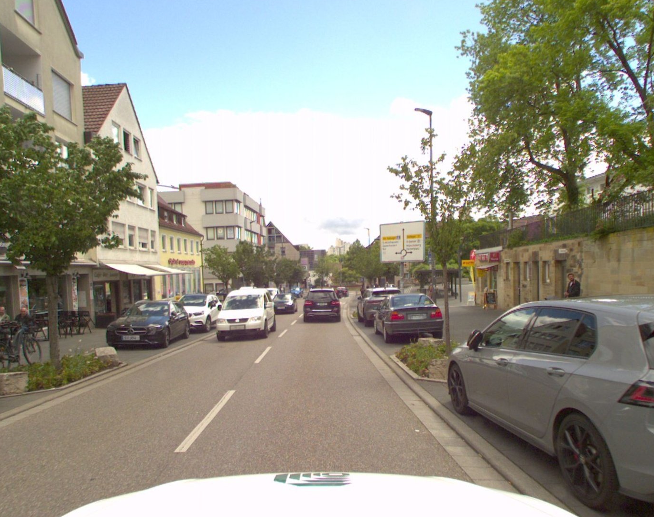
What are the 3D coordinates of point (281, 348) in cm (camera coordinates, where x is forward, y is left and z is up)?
(1288, 132, -252)

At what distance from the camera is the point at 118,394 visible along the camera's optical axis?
7417 millimetres

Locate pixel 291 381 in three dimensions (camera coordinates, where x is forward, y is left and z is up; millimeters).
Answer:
(8069, 651, -2176)

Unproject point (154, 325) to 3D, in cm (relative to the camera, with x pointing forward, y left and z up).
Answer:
(1381, 532, -205)

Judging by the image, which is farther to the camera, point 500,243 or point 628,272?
point 500,243

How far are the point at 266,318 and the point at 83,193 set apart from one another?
7796 millimetres

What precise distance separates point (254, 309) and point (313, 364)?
267 inches

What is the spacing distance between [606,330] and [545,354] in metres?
0.65

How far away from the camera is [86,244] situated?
29.7 feet

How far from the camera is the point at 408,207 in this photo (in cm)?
1001

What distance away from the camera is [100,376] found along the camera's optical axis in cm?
934

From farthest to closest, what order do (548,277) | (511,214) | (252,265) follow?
1. (252,265)
2. (511,214)
3. (548,277)

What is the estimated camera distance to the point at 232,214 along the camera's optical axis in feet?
215

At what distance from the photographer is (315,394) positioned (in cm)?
701

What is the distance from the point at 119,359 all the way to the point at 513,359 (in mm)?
9466

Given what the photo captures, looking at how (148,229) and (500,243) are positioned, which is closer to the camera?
(500,243)

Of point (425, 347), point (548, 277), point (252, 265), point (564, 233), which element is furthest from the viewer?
point (252, 265)

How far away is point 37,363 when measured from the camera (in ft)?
32.0

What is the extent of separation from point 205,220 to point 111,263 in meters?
43.5

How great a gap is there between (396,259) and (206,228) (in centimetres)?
4651

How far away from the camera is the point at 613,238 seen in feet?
45.8

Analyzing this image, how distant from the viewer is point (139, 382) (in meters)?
8.50
